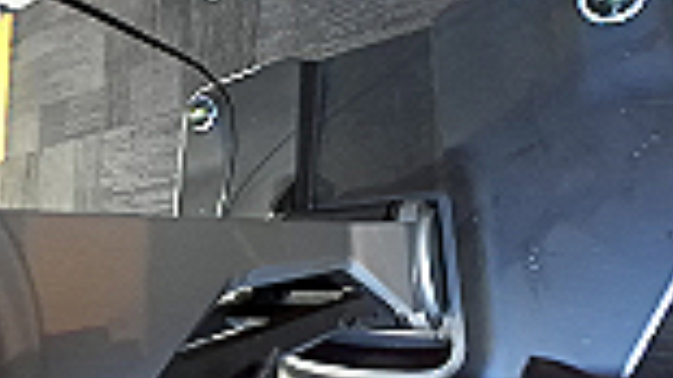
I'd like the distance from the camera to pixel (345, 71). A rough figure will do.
Approximately 553 millimeters
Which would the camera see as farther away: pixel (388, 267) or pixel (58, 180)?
Pixel (58, 180)
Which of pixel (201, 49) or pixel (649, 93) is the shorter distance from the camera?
Pixel (649, 93)
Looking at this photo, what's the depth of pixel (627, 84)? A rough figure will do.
Approximately 349 millimeters
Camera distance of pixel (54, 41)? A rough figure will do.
Approximately 1302 millimeters
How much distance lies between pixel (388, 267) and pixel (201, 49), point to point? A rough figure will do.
Approximately 925 millimeters
